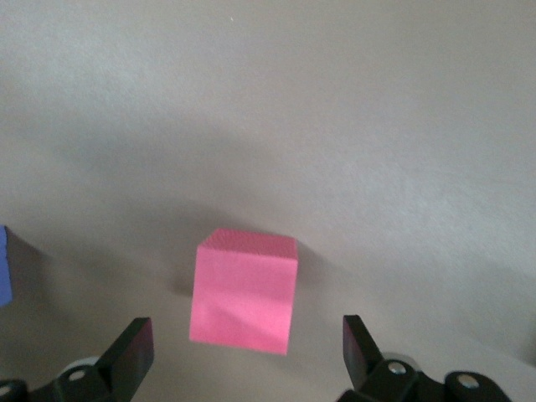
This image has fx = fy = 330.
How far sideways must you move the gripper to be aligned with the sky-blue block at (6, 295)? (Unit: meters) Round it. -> Left by 0.20 meters
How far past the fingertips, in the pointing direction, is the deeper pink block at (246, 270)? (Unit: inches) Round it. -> 1 inch
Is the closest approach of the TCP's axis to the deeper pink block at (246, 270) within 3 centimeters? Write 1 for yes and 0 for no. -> 1
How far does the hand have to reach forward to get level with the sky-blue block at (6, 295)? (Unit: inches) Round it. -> 3 inches
